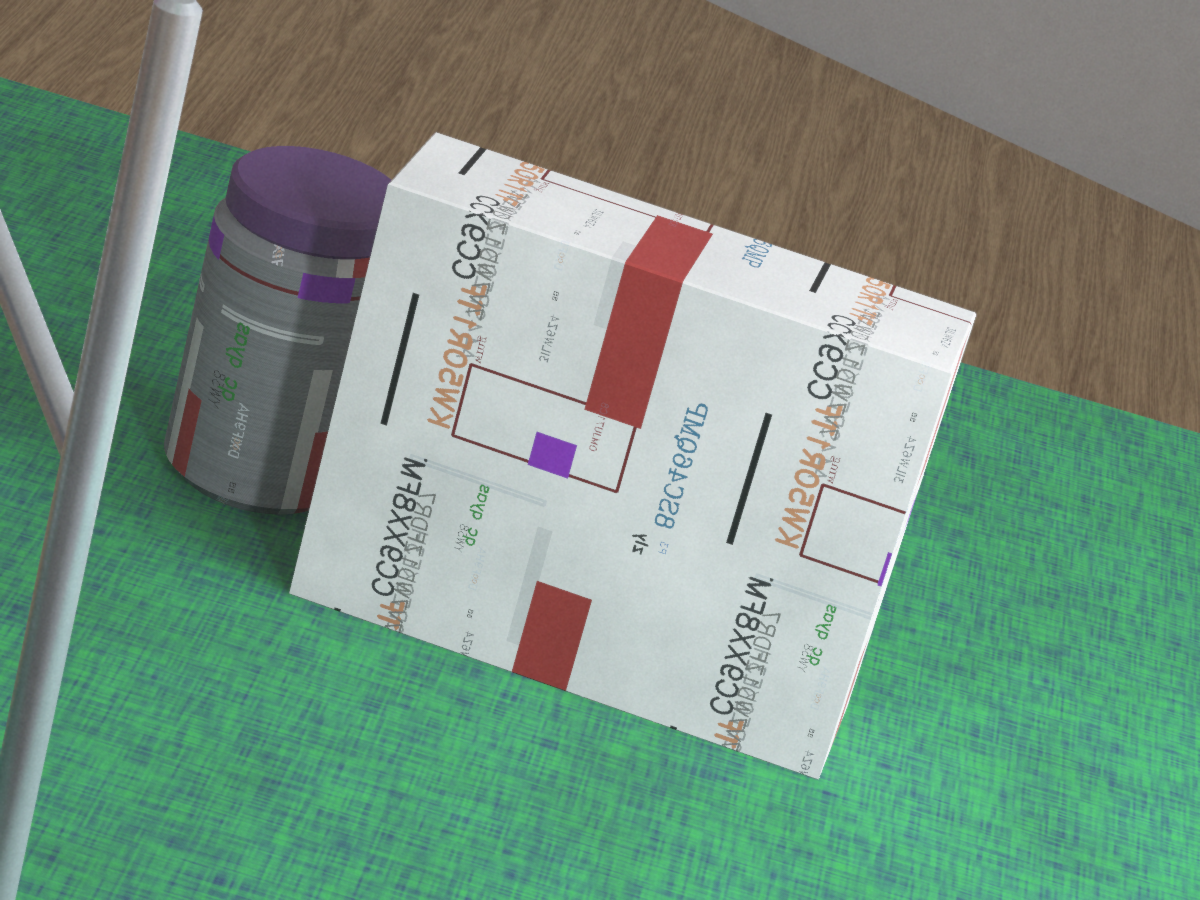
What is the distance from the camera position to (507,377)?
122.7 centimetres

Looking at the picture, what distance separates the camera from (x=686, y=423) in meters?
1.22

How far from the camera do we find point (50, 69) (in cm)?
394.3

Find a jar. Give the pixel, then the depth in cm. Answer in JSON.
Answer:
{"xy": [273, 326], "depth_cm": 128.8}

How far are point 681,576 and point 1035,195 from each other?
3.17 metres

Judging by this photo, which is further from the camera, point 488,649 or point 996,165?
point 996,165

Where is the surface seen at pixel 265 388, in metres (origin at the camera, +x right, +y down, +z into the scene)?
(-0.122, -0.022, 1.299)

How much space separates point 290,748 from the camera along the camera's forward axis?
3.918 feet

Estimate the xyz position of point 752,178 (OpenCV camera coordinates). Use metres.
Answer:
(0.178, -0.317, 4.172)

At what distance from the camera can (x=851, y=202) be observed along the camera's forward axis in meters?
4.18

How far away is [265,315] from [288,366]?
2.1 cm

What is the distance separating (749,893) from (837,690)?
92 millimetres

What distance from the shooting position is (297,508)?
1.33 metres

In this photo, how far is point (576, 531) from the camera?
1.24m

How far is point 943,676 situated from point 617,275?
0.789 feet

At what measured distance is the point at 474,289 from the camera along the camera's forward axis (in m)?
1.22

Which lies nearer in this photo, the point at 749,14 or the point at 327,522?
the point at 327,522

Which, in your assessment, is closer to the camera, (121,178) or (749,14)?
(121,178)
